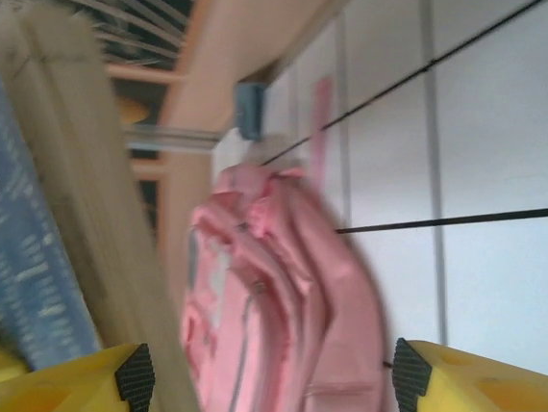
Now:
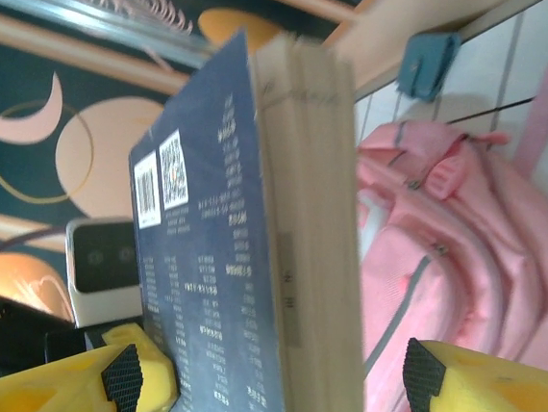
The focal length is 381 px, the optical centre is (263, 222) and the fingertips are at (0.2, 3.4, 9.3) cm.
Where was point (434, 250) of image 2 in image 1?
[254, 289]
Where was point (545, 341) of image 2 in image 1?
[327, 354]
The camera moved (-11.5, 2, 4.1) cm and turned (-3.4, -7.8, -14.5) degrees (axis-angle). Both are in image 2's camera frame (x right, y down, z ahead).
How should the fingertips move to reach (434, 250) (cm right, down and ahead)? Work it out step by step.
In image 1: (254, 289)
Lens distortion: small
Without the rotation = (254, 289) rotated by (3.4, 7.8, 14.5) degrees = (292, 268)
Disparity in x = 292 − 434 = -142 px
Pixels from centre = 292 − 263 = 29 px
Depth = (focal length × move right − pixels from centre × move ahead) ÷ disparity = (381 × (-11.5) − 29 × 4.1) ÷ (-142) = (-4381.5 − 118.9) ÷ (-142) = -4500.4 ÷ (-142) = 31.7 cm
Right of the camera = (x − centre x) × depth ÷ focal length = (434 − 263) × 31.7 ÷ 381 = 14.2 cm
Down from the camera = (y − centre y) × depth ÷ focal length = (250 − 222) × 31.7 ÷ 381 = 2.3 cm
Offset = (right, down, depth) − fingertips = (14.2, 2.3, 31.7) − (0.2, 3.4, 9.3) = (14.0, -1.1, 22.4) cm
Between the fingers? no
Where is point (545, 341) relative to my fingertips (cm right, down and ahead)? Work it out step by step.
In image 1: (327, 354)
Lens distortion: small
Without the rotation = (327, 354) rotated by (3.4, 7.8, 14.5) degrees = (346, 351)
Disparity in x = 346 − 545 = -199 px
Pixels from centre = 346 − 263 = 83 px
Depth = (focal length × move right − pixels from centre × move ahead) ÷ disparity = (381 × (-11.5) − 83 × 4.1) ÷ (-199) = (-4381.5 − 340.3) ÷ (-199) = -4721.8 ÷ (-199) = 23.7 cm
Right of the camera ≈ 17.8 cm
Down from the camera ≈ 7.5 cm
Offset = (right, down, depth) − fingertips = (17.8, 7.5, 23.7) − (0.2, 3.4, 9.3) = (17.6, 4.1, 14.4) cm
Between the fingers? no
